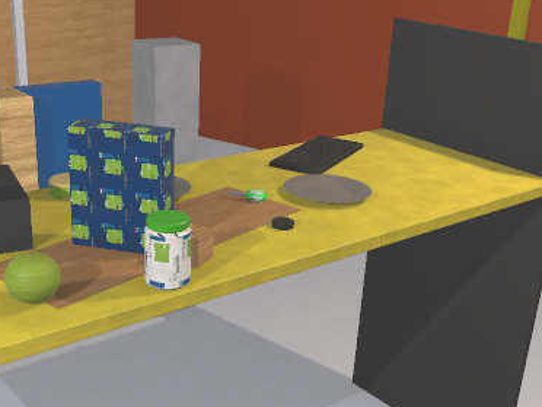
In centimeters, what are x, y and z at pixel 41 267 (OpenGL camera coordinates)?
(-33.7, -9.4, -114.8)

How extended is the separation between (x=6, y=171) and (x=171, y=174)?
0.334 m

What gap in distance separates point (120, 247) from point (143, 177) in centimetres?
14.1

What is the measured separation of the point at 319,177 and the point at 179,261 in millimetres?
649

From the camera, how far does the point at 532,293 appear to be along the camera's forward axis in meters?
2.027

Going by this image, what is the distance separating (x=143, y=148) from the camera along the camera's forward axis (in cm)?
130.5

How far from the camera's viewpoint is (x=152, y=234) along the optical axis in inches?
47.80

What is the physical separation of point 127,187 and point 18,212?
0.621 ft

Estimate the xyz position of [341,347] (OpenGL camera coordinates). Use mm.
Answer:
(259, -529, -2848)

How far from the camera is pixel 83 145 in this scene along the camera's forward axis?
132.5 cm

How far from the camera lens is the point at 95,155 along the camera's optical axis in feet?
4.354

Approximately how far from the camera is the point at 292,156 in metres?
1.931

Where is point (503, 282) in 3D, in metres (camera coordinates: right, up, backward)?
(0.623, -0.211, -2.091)

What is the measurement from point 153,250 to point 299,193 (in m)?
0.544

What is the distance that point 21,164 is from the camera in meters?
2.514

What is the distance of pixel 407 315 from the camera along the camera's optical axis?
238.3cm

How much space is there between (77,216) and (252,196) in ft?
1.346

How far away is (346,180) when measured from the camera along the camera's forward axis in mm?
1796
